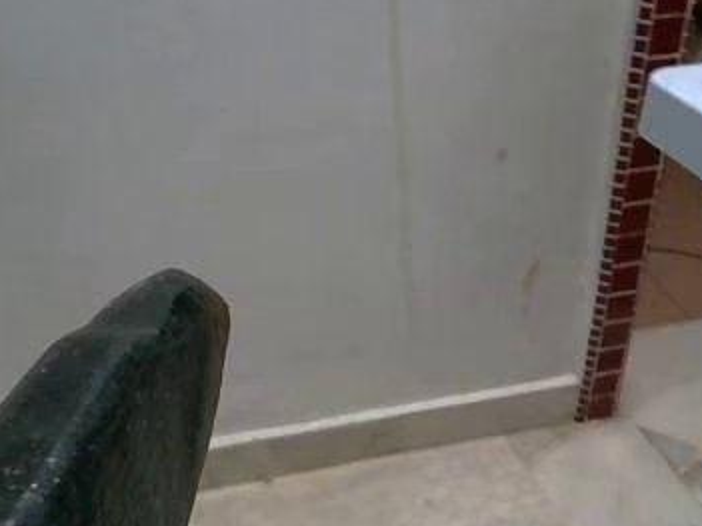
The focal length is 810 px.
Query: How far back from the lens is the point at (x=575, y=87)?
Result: ~98.3cm
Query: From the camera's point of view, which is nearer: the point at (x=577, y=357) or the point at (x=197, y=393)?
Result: The point at (x=197, y=393)
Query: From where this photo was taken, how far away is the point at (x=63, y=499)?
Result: ~6.1cm
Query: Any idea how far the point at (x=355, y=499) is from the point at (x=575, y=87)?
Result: ~63.7cm
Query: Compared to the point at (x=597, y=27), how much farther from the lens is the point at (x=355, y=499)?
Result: ~20.6cm
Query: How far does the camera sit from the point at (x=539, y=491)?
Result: ~114.3cm
